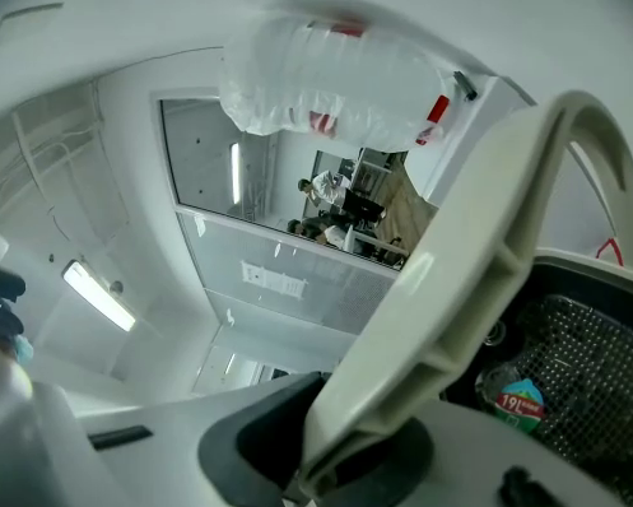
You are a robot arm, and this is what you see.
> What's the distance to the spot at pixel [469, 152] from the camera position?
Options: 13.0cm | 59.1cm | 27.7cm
27.7cm
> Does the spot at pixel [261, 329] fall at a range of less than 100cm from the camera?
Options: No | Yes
No
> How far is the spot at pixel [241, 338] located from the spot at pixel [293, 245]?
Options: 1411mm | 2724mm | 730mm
2724mm
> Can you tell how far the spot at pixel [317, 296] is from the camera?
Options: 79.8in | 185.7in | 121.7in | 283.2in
79.8in
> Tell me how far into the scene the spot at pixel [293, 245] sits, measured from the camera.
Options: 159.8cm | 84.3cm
159.8cm
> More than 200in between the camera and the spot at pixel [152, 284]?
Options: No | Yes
No
